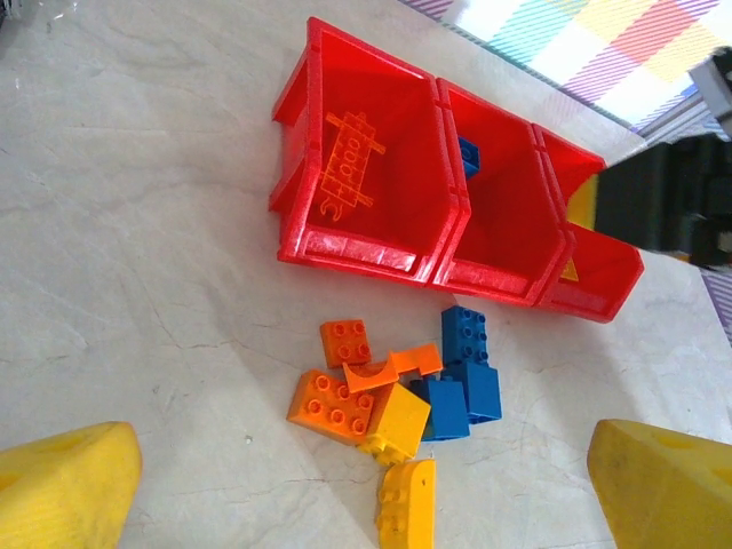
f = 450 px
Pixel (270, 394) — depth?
Around 28.4 cm
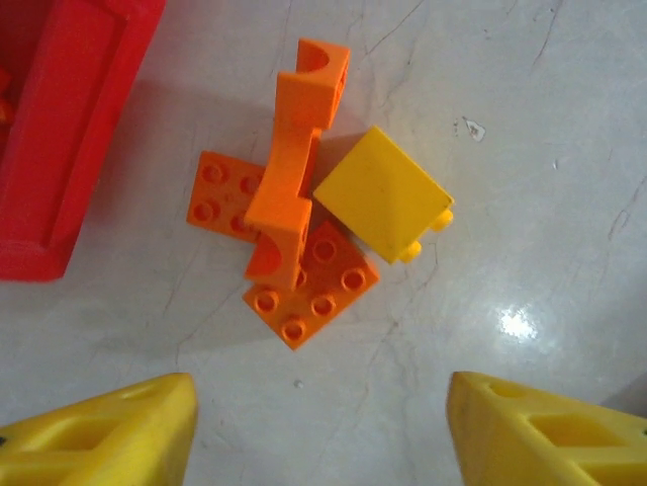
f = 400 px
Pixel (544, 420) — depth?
Around 6.9 cm
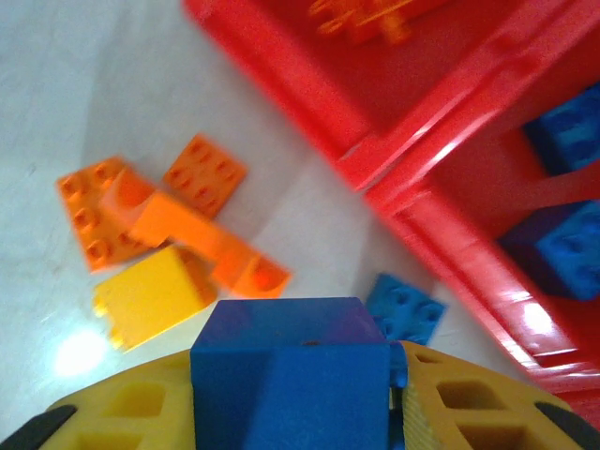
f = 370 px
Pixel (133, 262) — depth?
Around 18.1 cm
